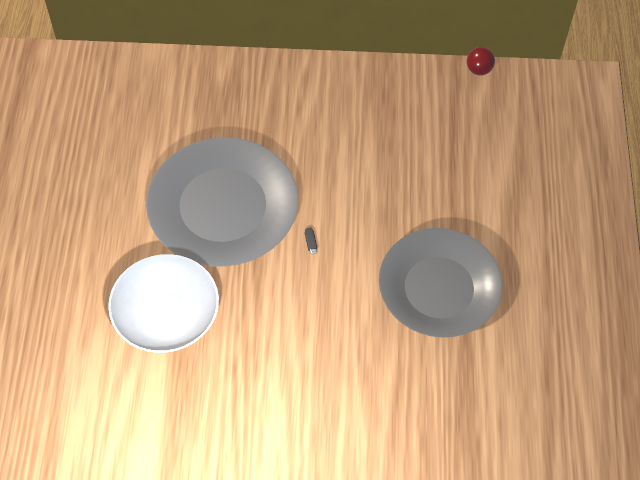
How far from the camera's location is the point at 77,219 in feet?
5.302

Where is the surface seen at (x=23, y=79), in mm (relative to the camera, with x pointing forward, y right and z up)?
(1737, -448, 243)

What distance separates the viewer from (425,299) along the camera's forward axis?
155.4 cm

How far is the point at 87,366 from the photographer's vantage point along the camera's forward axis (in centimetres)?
150.5

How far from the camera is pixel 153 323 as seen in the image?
1532 mm

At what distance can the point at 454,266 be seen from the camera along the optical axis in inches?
62.18

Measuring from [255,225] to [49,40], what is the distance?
0.466 meters

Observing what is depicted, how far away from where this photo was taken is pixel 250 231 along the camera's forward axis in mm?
1604

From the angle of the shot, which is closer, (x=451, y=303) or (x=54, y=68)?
(x=451, y=303)

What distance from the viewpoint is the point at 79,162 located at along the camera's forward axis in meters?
1.664

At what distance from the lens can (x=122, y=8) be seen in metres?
2.227

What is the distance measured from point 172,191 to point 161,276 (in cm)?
13.7

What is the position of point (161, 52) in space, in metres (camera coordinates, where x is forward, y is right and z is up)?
(1.765, -0.243, 0.288)

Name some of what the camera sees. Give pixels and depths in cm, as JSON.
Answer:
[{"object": "bowl", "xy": [163, 303], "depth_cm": 154.7}, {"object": "ball", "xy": [480, 61], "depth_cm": 171.4}]

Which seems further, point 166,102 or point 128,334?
point 166,102

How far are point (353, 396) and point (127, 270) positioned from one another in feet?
1.135

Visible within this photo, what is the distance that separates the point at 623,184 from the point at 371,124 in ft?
1.229
